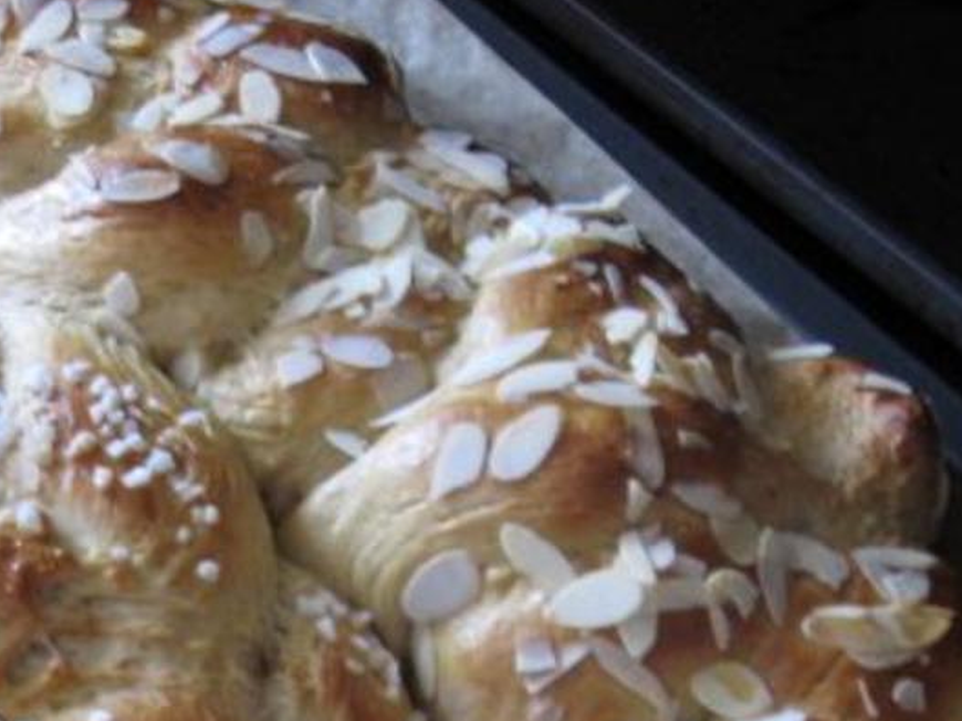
For a two-finger grasp, how wide is the sliced almond flake at (877,632)?
around 11 mm

What is the longest dimension of the sliced almond flake at (877,632)?
around 27 mm

